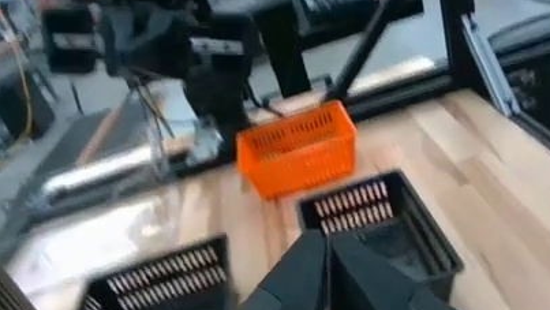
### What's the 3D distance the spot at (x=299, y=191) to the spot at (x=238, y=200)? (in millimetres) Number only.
90

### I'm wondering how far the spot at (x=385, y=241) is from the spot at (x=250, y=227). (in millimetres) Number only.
173

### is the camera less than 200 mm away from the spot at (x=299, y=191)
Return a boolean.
False

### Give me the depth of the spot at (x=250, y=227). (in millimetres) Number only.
542

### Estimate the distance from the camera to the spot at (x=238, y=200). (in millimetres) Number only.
603

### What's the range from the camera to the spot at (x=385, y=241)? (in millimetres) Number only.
444

